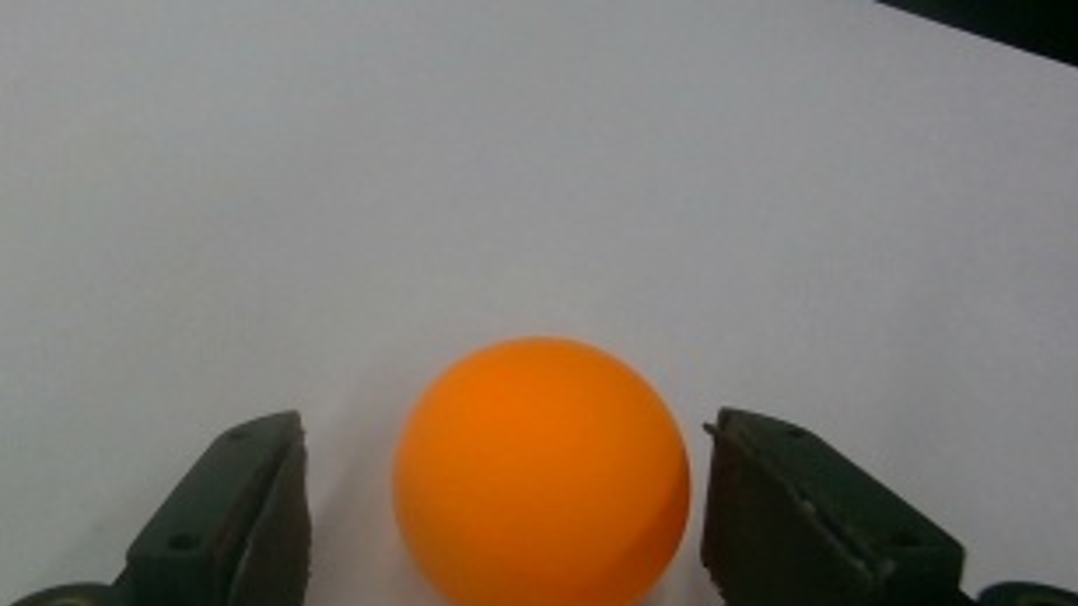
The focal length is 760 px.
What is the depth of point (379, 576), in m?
0.115
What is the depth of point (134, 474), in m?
0.120
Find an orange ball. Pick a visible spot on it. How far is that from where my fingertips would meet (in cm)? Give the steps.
Where the fingertips would meet: at (499, 471), depth ≈ 11.4 cm
Orange ball: at (540, 464), depth ≈ 8.8 cm
Forward = object depth - fingertip depth = 8.8 - 11.4 = -2.6 cm
Right of the fingertips ≈ 0.3 cm
Down from the fingertips ≈ -0.2 cm
Straight-line distance = √(forward² + right² + down²) = √((-2.6)² + 0.3² + (-0.2)²) = 2.6 cm
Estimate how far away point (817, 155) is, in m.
0.189
